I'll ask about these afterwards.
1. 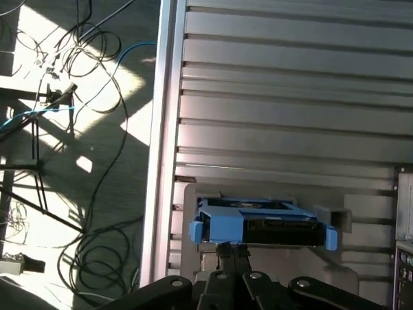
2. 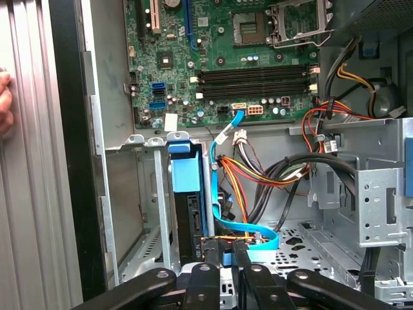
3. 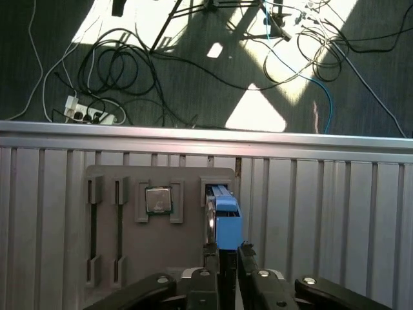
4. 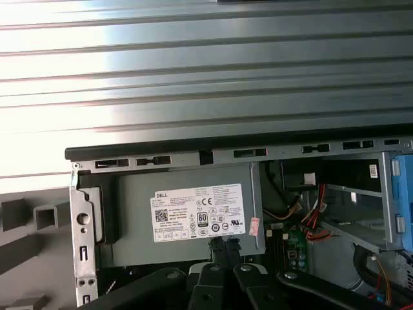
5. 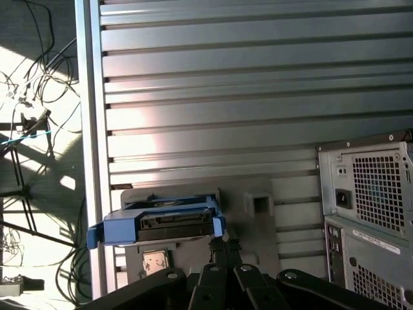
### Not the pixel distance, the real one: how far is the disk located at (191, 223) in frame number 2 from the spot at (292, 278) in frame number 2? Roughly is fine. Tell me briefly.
Somewhere around 12 cm.

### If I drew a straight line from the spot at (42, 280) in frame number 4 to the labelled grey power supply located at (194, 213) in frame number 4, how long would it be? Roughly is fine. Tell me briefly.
Just about 29 cm.

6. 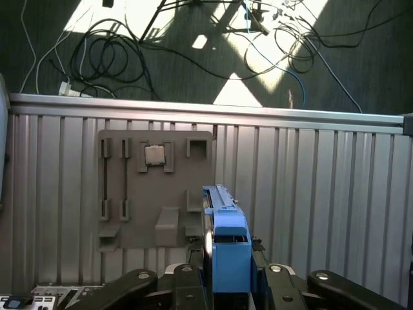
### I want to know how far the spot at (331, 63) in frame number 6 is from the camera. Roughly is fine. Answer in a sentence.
That's 133 cm.

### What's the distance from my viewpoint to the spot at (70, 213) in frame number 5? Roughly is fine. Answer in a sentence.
That's 118 cm.

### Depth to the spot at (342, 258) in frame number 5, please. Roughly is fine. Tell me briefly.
Depth: 32 cm.

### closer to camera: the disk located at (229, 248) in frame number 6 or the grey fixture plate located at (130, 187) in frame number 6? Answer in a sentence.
The disk is in front.

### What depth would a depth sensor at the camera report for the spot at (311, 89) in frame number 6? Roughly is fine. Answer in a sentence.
Its depth is about 133 cm.

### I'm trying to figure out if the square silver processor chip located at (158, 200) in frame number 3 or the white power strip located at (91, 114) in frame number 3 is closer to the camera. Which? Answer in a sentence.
The square silver processor chip is closer.

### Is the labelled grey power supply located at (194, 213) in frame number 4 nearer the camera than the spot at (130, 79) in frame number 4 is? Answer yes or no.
Yes

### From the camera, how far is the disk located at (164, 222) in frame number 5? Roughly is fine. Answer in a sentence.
I'd estimate 22 cm.

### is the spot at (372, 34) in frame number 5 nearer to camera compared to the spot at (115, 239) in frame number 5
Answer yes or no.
No

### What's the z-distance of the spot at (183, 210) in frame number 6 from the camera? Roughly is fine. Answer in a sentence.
It's 47 cm away.

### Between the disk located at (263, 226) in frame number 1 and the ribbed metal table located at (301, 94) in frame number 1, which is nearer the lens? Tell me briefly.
Should be the disk.

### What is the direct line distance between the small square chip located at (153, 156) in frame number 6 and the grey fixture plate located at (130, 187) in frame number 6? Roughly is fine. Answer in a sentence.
The distance is about 7 cm.

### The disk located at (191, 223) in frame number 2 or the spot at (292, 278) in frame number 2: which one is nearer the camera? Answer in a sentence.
The spot at (292, 278) in frame number 2 is nearer the lens.

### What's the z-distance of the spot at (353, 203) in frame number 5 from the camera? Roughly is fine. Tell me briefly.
31 cm, roughly.

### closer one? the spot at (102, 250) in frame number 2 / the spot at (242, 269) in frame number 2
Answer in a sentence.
The spot at (242, 269) in frame number 2 is the nearer one.

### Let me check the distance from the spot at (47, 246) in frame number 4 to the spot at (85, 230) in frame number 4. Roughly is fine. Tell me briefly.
approx 22 cm

